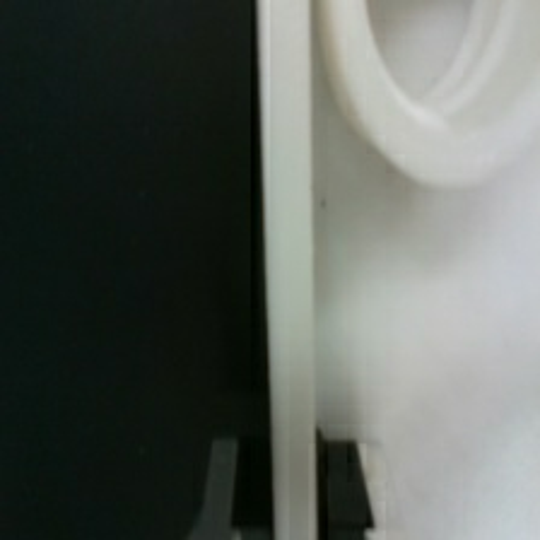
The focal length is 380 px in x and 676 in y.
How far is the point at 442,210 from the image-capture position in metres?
0.078

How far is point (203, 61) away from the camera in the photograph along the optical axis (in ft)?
0.246

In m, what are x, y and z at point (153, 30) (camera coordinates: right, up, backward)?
(-0.025, 0.027, -0.079)

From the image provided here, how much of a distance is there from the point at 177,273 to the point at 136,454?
0.124 feet

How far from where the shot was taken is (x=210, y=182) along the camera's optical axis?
0.067 metres

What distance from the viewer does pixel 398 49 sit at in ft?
0.240

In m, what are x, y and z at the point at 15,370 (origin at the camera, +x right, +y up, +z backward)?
(-0.063, -0.014, -0.093)

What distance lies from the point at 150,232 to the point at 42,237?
3.3 centimetres

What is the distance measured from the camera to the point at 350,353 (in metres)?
0.083

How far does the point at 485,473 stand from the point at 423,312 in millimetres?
27

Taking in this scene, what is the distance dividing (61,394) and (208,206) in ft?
0.175

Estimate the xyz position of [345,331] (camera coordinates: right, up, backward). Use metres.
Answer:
(0.016, -0.008, -0.083)

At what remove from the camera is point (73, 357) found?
0.302 feet

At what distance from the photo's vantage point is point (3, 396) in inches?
3.73

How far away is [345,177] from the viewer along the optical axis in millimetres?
78

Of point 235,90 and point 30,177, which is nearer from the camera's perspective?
point 235,90

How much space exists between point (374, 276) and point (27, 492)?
93 millimetres

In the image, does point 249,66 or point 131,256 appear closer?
point 249,66

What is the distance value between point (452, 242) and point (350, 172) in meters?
0.022

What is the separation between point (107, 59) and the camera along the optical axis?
0.081 meters
